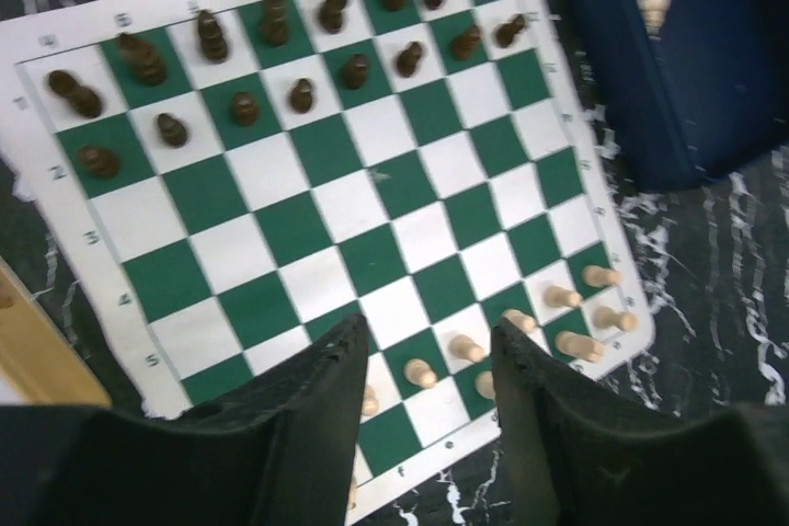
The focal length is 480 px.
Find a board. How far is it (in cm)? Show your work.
Pixel: (407, 205)
Edges: (92, 302), (586, 123)
Size in pixels = √((586 − 92)² + (302 − 123)²) = 525 px
Real size ≈ 33.5 cm
Distance = focal length × real size / size in pixels = 480 × 33.5 / 525 = 30.6 cm
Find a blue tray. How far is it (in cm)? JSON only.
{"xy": [719, 88], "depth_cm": 38.9}
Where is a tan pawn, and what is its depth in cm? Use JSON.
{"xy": [578, 345], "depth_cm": 32.7}
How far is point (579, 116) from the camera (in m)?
0.346
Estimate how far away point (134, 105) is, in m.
0.255
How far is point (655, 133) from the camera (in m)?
0.325
